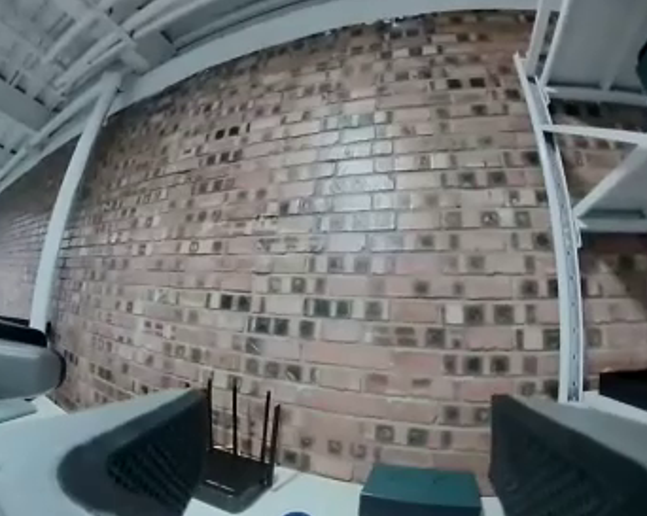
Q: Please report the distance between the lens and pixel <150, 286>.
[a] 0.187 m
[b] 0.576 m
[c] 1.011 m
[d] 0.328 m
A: c
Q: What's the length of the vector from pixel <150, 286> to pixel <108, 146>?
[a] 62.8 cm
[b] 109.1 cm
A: b
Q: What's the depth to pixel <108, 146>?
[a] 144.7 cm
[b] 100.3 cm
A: a
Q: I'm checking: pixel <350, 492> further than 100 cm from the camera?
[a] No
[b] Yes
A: a
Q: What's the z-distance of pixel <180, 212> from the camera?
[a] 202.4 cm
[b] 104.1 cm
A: b
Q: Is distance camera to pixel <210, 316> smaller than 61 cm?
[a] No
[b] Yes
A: a
